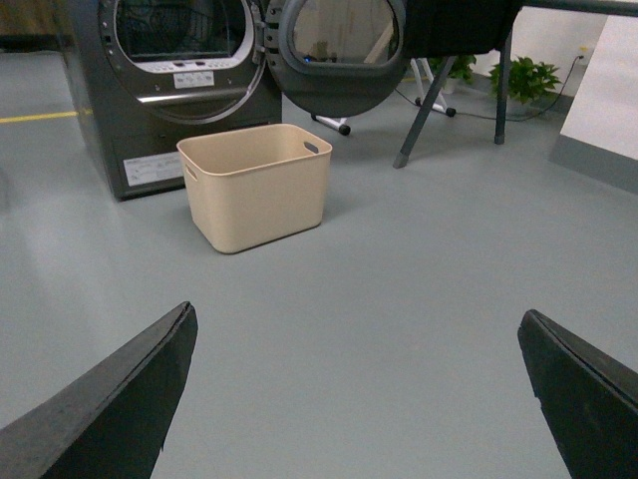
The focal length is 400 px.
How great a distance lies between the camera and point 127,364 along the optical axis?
0.244ft

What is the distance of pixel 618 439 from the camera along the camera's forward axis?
0.235 feet

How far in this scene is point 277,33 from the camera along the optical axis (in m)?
1.17

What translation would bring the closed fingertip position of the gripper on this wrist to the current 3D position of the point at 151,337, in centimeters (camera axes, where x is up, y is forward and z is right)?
(-0.1, -1.9, -4.5)

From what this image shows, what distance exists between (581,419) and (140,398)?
0.09 metres

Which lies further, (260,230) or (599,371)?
(260,230)

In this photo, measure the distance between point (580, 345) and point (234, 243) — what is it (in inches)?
40.11

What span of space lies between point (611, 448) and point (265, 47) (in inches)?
51.80

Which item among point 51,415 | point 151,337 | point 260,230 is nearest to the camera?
point 51,415

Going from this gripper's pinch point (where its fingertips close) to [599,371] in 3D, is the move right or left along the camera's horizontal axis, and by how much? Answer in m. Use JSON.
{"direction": "right", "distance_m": 0.044}

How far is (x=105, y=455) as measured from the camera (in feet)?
0.22

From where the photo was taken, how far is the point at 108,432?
66 mm

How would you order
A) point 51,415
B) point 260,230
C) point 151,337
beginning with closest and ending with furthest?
point 51,415
point 151,337
point 260,230

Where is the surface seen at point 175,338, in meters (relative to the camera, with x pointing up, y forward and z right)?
(-0.020, 0.087, -0.031)

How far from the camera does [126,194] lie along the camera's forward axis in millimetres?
1230

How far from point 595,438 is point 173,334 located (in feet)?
0.29

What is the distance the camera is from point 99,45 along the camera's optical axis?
1.02 m

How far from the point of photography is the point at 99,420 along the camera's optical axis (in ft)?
0.21

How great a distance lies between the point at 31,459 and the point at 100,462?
0.01 metres

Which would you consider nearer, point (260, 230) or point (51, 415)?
point (51, 415)

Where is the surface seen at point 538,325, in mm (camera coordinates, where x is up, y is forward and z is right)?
(-19, 93, 52)

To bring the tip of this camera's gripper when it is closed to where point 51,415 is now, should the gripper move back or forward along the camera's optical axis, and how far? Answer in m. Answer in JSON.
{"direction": "back", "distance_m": 0.039}

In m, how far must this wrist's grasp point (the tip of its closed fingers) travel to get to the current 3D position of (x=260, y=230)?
1.01

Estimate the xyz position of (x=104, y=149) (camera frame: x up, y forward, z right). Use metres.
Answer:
(0.277, 1.138, -0.617)

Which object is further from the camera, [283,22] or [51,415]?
[283,22]

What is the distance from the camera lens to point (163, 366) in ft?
0.27

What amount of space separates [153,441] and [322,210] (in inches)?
44.29
